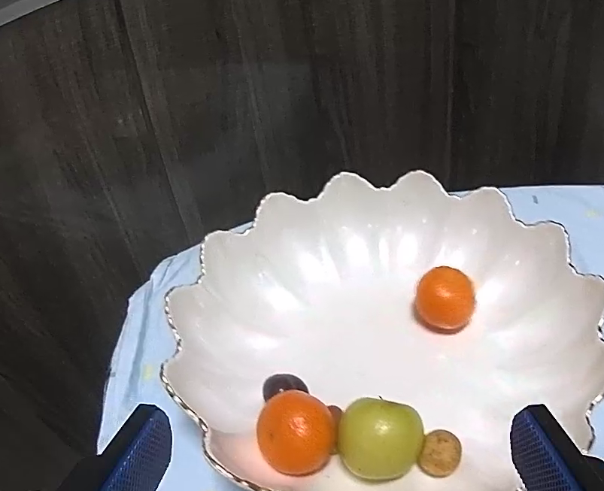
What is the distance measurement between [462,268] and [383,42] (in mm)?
323

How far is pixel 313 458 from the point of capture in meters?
0.225

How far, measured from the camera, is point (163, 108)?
40.9 centimetres

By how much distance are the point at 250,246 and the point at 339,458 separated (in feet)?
0.556

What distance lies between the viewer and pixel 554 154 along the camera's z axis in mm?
546

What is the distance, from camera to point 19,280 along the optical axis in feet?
1.269

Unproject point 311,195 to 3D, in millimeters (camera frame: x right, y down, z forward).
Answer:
(12, -63, 574)

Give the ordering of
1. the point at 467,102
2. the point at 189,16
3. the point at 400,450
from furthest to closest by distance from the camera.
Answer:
the point at 467,102 → the point at 189,16 → the point at 400,450

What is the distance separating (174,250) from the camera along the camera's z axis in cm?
48.7

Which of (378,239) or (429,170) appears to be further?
(429,170)

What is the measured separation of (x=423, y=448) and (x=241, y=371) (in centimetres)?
13.0

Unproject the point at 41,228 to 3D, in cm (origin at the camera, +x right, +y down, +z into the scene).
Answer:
(-24.2, -2.0, 38.2)

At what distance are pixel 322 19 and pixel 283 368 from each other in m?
0.365

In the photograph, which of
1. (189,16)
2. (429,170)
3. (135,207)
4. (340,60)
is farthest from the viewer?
(429,170)

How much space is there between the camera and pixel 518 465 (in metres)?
0.095

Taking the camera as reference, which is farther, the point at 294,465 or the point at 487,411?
the point at 487,411

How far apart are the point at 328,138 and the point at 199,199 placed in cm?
17.5

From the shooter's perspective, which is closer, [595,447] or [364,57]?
[595,447]

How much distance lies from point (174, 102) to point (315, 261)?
8.04 inches

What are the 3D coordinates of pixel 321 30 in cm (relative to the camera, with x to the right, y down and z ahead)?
(1.7, -23.6, 46.9)

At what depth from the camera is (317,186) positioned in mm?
573

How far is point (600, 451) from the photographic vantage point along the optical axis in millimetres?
228

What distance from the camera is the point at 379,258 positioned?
0.370 m
